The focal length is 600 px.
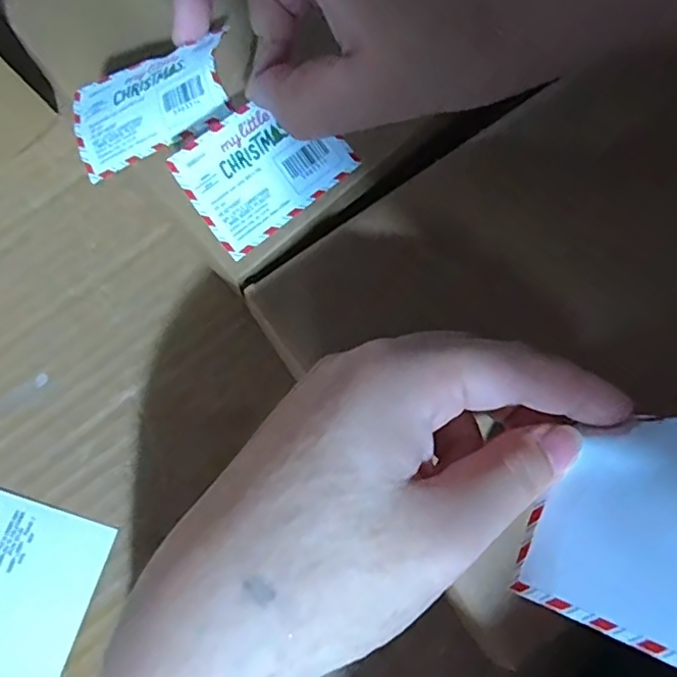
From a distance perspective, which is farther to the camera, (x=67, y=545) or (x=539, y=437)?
(x=67, y=545)

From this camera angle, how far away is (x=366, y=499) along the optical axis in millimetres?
137

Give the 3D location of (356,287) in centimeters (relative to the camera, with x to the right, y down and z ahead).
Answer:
(0.7, -1.9, 22.3)

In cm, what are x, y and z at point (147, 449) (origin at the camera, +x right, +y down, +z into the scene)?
(-8.2, 4.7, 25.5)

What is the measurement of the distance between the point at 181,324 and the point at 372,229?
98 mm

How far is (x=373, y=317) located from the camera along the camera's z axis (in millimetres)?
222

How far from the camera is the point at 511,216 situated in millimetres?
234

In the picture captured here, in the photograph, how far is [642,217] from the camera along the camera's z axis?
0.769 ft

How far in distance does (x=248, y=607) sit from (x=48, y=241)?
211 millimetres

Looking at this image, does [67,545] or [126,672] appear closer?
[126,672]

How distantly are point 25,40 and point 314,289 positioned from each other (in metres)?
0.168

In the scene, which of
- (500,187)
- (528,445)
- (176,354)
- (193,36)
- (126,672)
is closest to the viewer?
(126,672)

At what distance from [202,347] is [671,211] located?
20.0 centimetres

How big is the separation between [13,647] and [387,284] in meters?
0.204

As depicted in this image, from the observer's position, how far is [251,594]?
0.427ft

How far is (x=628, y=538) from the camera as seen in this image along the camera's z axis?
167 millimetres

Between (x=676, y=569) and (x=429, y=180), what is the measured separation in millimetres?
152

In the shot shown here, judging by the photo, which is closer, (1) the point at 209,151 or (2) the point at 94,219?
(1) the point at 209,151

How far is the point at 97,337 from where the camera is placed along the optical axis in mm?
267

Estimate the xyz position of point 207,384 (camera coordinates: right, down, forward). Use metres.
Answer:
(-0.057, 0.020, 0.258)

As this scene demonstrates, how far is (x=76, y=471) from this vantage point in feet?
0.832

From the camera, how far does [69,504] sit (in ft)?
0.822

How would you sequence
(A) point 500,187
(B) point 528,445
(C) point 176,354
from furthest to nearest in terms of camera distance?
(C) point 176,354
(A) point 500,187
(B) point 528,445
